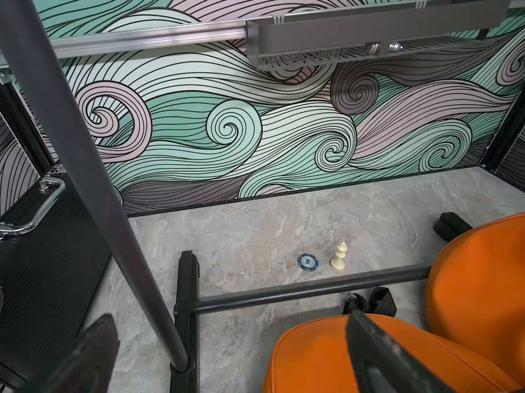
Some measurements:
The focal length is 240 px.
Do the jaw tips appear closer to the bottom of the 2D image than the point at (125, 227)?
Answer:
Yes.
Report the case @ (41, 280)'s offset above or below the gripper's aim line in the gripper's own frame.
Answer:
17 centimetres down.
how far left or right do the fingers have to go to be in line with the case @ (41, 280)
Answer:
26 centimetres to the left.
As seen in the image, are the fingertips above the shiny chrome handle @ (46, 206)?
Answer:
No.
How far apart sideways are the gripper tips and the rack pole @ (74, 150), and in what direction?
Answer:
9 centimetres to the left.
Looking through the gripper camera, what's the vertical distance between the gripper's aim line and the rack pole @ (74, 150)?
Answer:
4 centimetres up.
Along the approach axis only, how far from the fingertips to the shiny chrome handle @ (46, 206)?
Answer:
23 centimetres.
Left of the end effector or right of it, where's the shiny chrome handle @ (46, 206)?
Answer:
Left.
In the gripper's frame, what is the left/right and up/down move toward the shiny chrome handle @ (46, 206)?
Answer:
26 centimetres to the left; 9 centimetres down.
